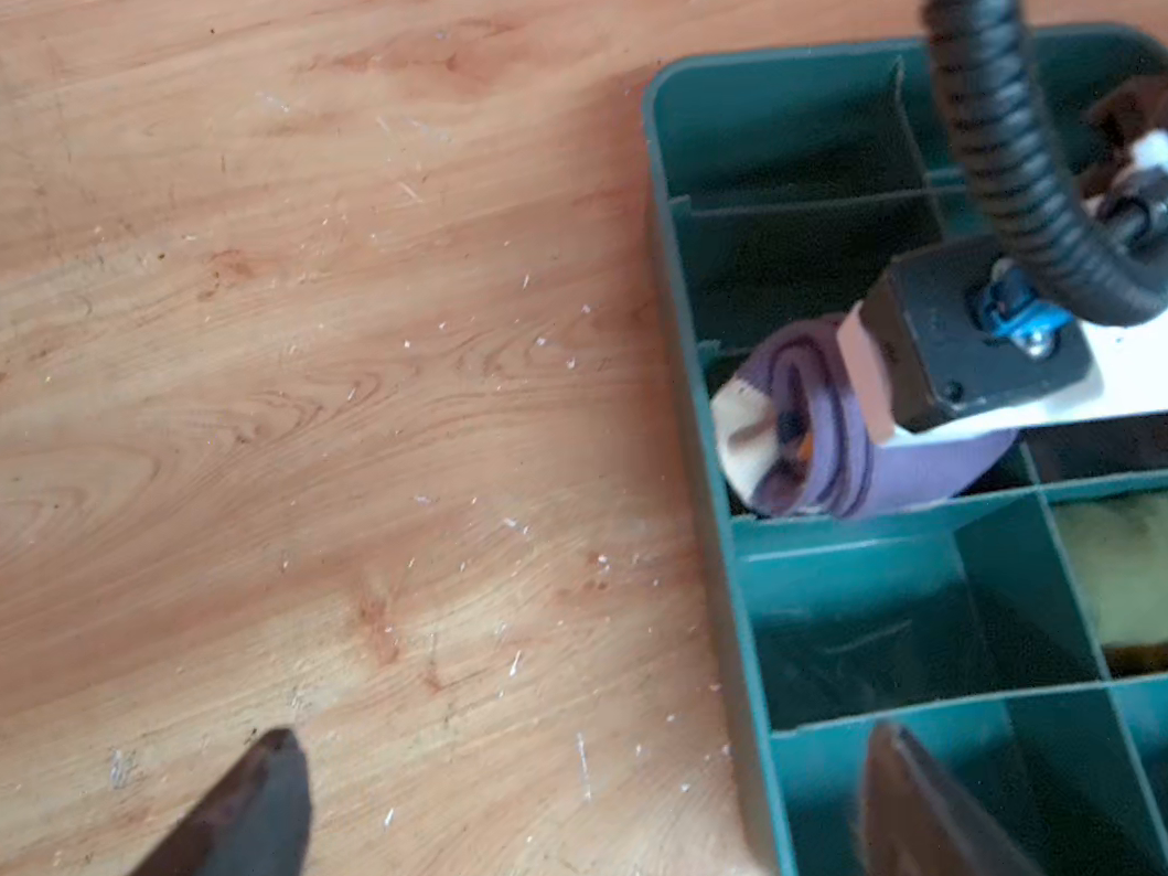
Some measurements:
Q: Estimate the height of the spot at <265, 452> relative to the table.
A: 0.0 centimeters
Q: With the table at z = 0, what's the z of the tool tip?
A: 21.4 centimeters
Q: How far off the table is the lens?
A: 32.1 centimeters
